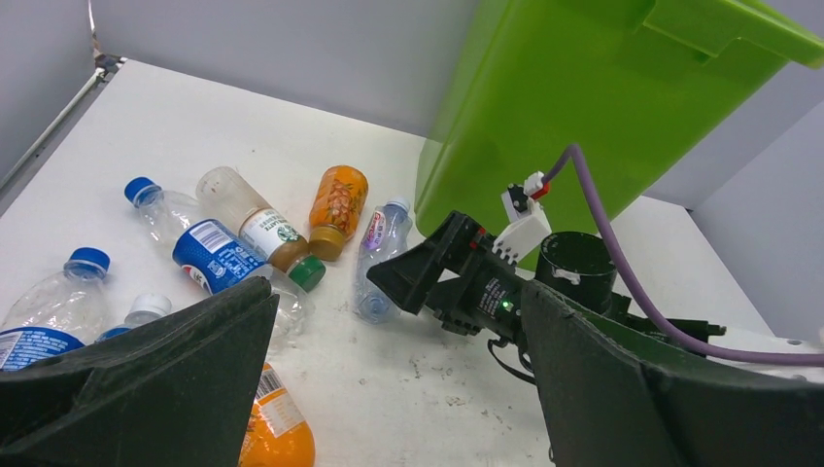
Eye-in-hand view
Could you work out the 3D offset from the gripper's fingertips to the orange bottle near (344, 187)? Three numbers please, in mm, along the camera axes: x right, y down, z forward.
[-73, -79, 357]
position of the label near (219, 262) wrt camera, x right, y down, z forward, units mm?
[-179, 22, 395]
